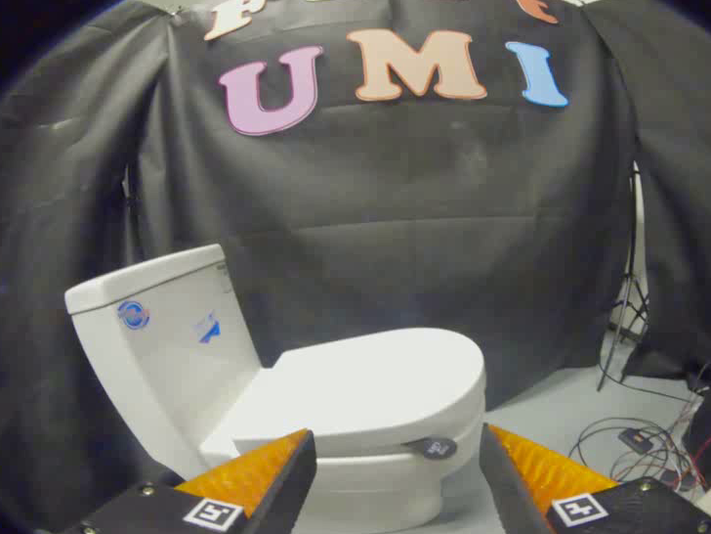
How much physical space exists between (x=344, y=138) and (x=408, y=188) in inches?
8.82

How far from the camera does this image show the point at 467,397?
33.6cm

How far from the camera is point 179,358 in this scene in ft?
1.423

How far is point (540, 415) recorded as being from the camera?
79.7cm

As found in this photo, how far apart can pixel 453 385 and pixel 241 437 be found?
0.287 m

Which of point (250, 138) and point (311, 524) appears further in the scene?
point (250, 138)

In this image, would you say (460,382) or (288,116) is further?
(288,116)

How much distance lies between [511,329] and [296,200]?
28.81 inches

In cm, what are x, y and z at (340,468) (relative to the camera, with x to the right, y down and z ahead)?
(-2.8, 28.1, 32.0)

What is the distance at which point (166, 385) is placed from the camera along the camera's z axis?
0.381 meters

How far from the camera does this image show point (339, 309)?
853mm

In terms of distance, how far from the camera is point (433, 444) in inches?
11.82

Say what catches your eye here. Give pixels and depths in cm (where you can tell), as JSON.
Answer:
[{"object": "tank", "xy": [163, 326], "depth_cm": 41.9}, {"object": "white toilet", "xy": [314, 409]}]

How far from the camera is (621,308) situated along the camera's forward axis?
2.986 feet

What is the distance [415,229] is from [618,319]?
0.927m

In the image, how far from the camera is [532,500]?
0.059m

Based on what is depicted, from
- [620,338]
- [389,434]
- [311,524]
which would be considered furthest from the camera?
[620,338]

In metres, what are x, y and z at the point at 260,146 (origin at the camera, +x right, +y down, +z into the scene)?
(-0.261, -0.375, 0.776)
